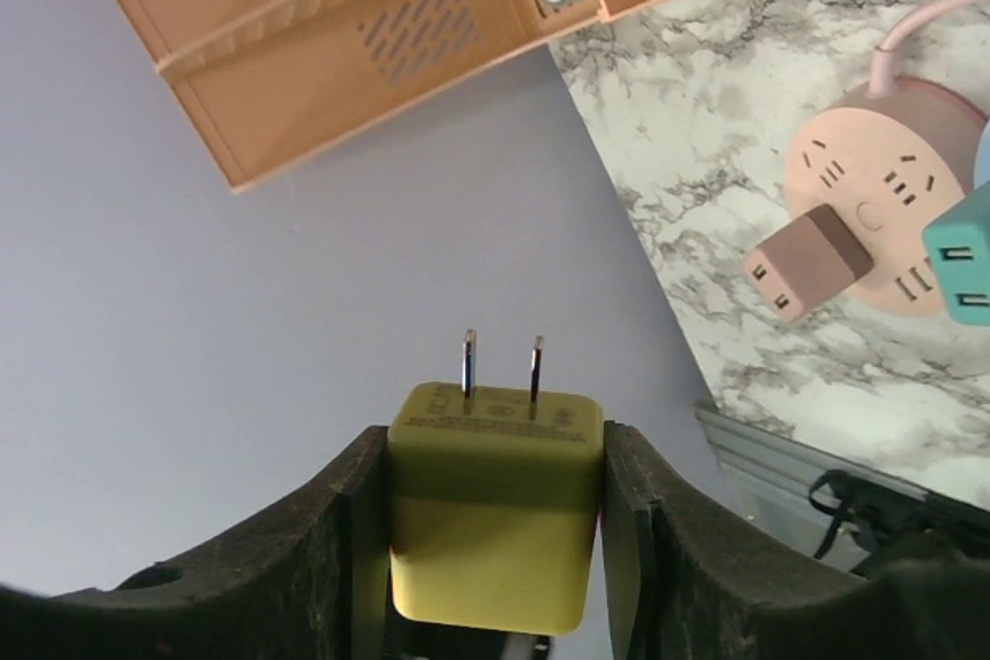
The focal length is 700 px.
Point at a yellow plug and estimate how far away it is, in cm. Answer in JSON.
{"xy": [493, 449], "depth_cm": 12.5}
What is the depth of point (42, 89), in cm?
50.5
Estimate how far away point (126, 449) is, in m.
0.560
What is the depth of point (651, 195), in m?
0.559
